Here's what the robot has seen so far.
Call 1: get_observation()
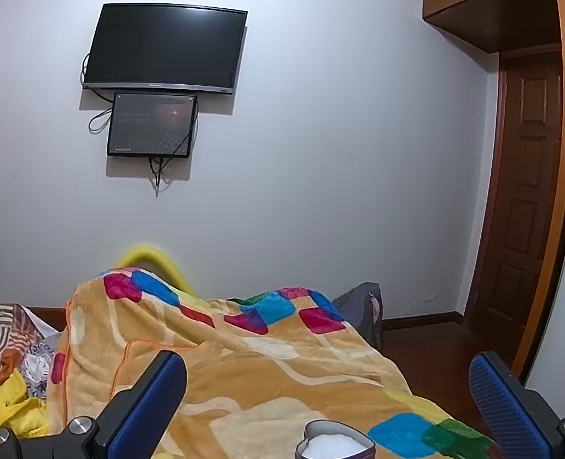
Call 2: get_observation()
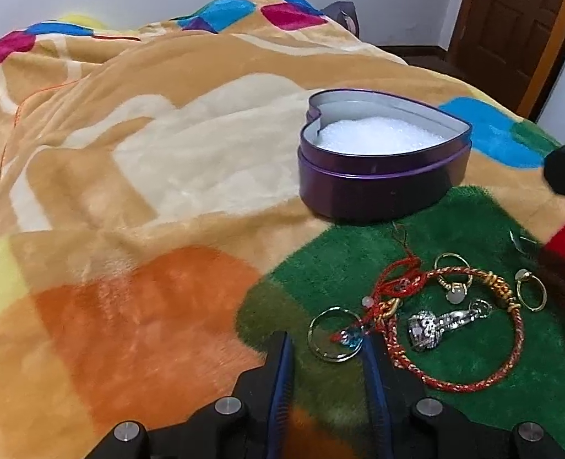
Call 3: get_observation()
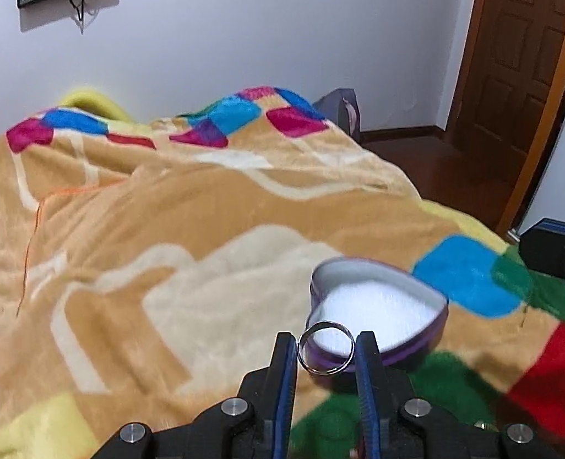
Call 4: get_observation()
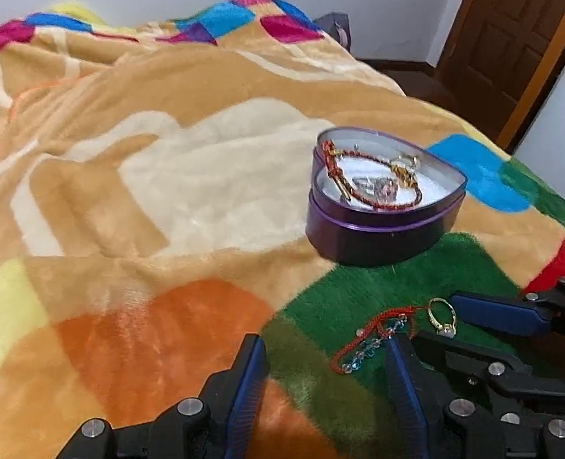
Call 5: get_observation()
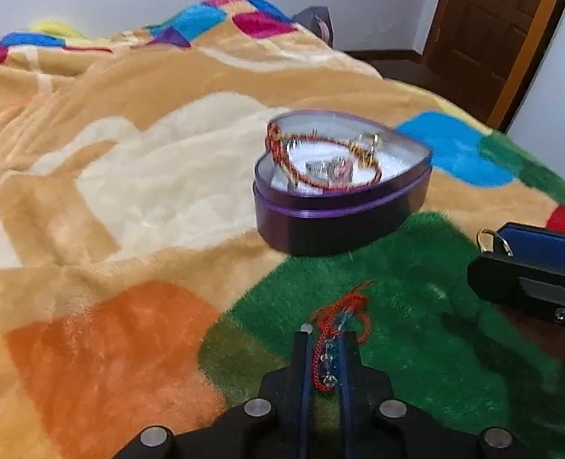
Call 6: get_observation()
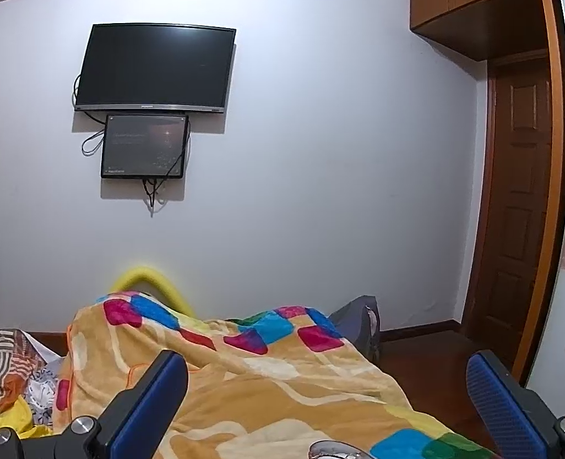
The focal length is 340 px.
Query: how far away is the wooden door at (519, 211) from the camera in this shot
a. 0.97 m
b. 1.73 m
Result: b
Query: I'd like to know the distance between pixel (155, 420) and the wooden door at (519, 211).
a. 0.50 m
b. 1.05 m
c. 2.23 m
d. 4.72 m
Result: c
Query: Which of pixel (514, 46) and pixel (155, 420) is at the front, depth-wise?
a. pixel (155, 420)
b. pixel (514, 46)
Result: a
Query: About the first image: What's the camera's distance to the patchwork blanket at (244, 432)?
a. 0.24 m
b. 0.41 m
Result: b
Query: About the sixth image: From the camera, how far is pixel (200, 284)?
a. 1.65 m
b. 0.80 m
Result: a
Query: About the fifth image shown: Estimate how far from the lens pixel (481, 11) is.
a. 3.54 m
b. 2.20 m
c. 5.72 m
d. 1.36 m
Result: d
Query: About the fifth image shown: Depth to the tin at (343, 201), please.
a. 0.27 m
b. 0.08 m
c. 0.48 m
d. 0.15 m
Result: d
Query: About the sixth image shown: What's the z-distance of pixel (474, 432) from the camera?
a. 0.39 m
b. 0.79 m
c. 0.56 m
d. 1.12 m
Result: d
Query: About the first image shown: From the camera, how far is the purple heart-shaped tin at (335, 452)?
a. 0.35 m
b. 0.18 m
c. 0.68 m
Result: a
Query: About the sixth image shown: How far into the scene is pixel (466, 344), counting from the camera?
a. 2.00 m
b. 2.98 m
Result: a
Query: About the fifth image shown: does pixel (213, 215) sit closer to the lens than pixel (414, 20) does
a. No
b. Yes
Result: b
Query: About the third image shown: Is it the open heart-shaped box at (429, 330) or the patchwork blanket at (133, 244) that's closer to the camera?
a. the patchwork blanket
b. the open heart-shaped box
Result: b
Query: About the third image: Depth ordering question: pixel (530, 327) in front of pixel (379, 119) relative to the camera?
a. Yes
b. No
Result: a
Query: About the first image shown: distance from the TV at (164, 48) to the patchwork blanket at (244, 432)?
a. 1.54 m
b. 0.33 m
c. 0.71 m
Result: a
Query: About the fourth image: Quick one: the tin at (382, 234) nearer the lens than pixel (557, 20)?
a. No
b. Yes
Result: b
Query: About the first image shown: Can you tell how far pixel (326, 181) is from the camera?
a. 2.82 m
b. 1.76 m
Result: b
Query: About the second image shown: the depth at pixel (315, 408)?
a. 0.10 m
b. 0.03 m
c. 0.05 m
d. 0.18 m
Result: a
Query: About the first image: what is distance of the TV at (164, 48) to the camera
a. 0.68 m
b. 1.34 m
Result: b
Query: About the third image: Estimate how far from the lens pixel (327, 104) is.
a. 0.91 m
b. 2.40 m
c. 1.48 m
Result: c
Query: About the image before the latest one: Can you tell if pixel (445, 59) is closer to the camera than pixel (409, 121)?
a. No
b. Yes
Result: a
